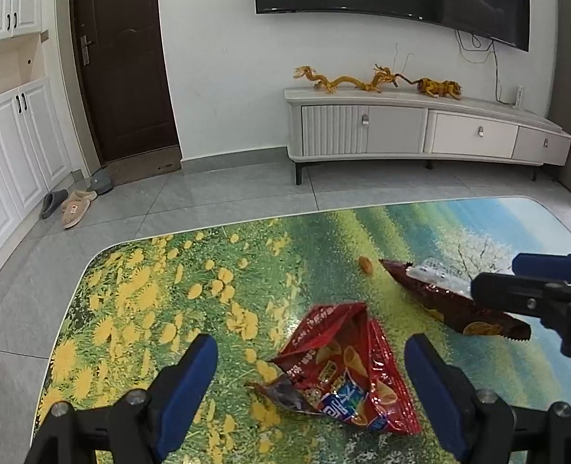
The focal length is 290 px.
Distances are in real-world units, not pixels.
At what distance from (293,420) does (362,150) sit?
1264 millimetres

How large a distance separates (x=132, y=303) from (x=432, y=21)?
5.473ft

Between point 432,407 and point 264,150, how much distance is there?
5.142ft

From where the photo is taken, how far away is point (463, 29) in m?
1.07

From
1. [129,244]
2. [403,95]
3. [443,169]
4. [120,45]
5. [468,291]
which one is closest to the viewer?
[468,291]

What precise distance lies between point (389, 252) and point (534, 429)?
20.5cm

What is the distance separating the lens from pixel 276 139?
59.79 inches

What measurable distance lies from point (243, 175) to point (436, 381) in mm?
1495

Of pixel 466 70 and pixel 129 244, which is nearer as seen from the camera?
pixel 129 244

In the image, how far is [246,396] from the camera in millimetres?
154

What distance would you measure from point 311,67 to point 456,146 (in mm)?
819

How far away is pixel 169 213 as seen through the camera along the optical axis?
1.28 m

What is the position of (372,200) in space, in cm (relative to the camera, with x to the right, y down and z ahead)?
(36.6, -14.0, 120.6)

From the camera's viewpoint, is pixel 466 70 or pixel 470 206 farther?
pixel 466 70

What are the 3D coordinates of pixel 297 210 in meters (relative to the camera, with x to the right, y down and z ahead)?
(0.049, -0.087, 1.184)

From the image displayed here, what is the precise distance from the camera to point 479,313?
0.497 ft

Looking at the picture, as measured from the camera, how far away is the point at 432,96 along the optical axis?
3.971 feet

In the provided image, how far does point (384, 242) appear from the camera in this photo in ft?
0.83

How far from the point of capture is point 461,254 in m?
0.23

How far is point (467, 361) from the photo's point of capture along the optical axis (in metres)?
0.15

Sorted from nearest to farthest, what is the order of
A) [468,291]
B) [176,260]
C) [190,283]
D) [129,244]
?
1. [468,291]
2. [190,283]
3. [176,260]
4. [129,244]

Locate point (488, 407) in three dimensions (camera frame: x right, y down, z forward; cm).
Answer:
(5.5, 4.7, 5.5)
